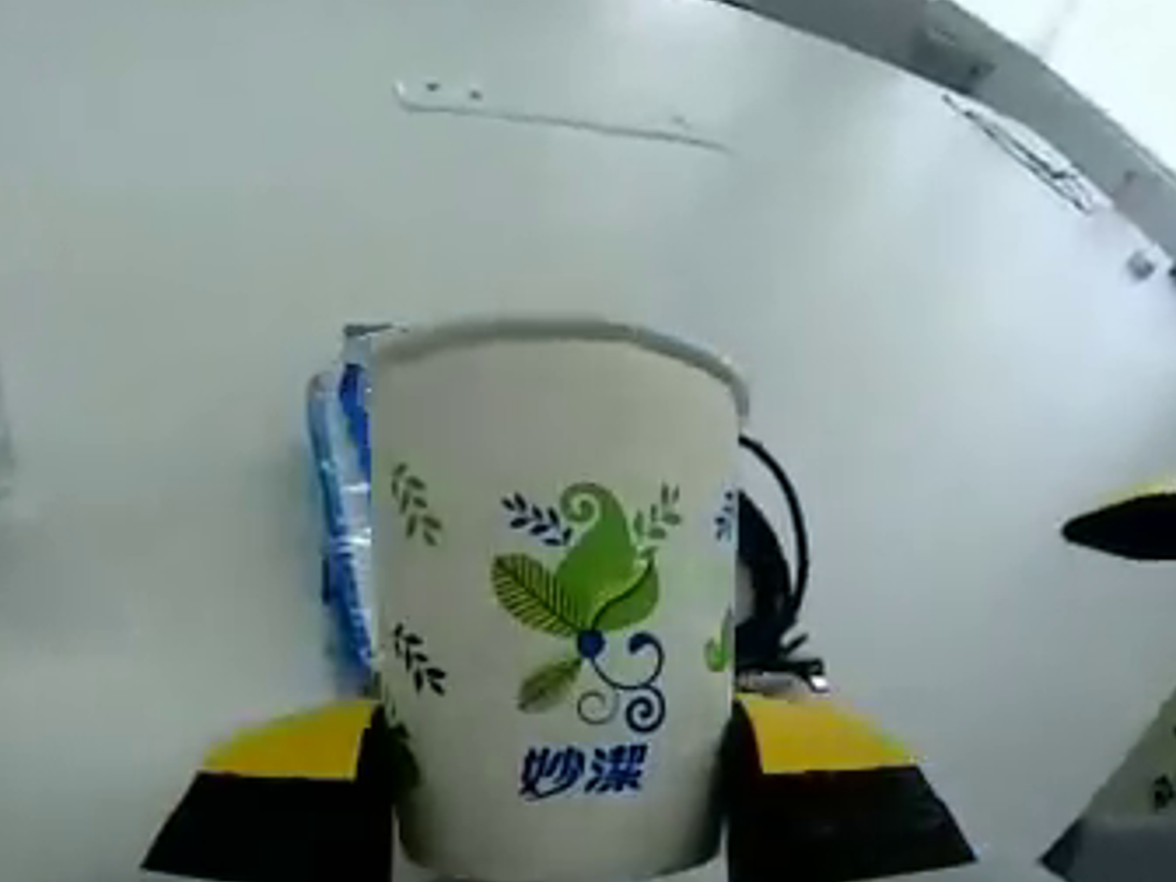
* **width of the white paper cup seen at (558, 453):** 51mm
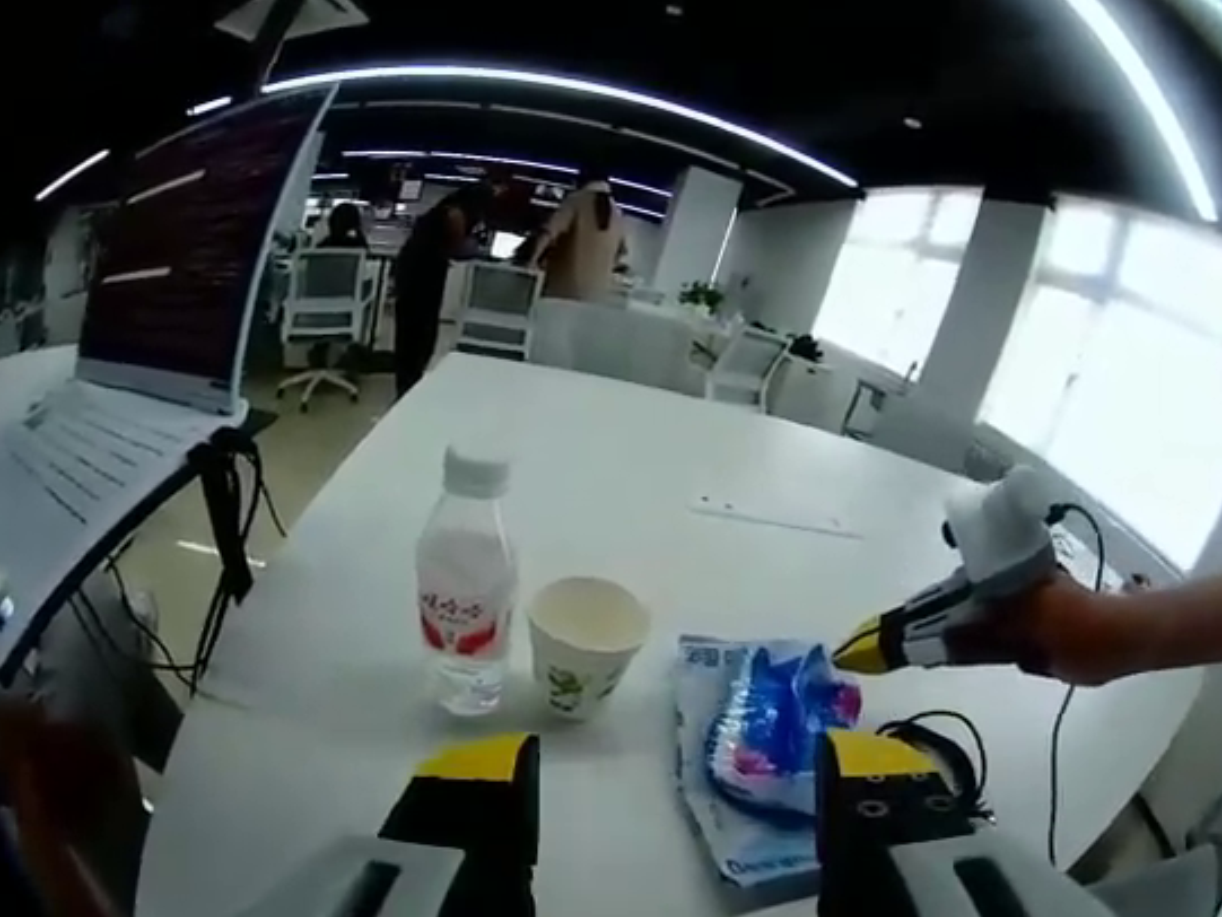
* **width of the paper cup seen at (586, 622):** 67mm
